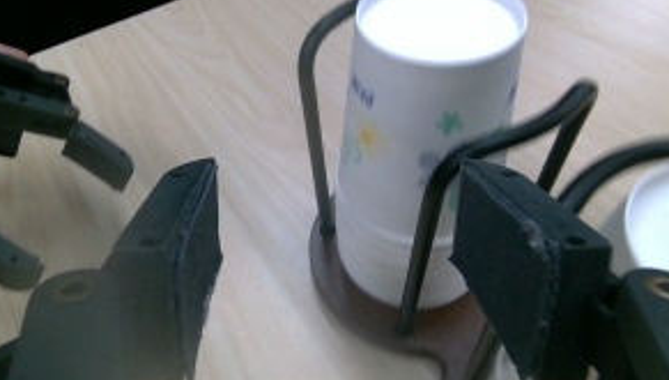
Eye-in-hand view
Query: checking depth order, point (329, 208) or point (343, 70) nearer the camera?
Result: point (329, 208)
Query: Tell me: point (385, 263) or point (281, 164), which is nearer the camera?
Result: point (385, 263)
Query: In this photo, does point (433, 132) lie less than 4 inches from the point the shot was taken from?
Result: no
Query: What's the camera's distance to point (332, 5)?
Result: 16.9 inches
